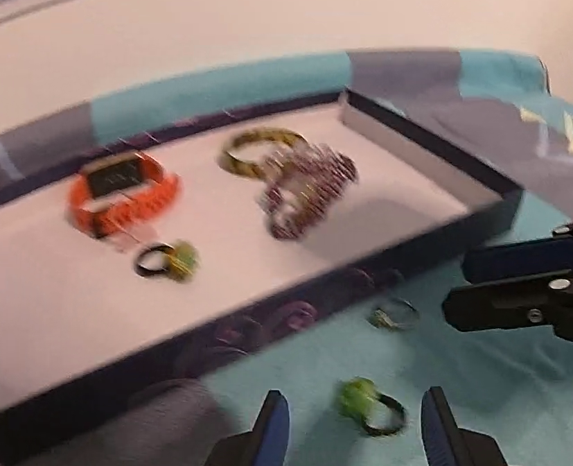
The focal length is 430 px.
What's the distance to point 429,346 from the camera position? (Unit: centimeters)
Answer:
That's 17.1 centimetres.
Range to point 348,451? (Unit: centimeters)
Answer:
Approximately 13.5 centimetres.
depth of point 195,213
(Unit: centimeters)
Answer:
I'd say 25.3 centimetres.
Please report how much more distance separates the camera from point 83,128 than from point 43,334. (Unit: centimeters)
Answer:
13.9 centimetres.
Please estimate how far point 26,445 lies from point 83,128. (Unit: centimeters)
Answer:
approx 26.1 centimetres
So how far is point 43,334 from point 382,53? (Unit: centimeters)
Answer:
approx 41.5 centimetres
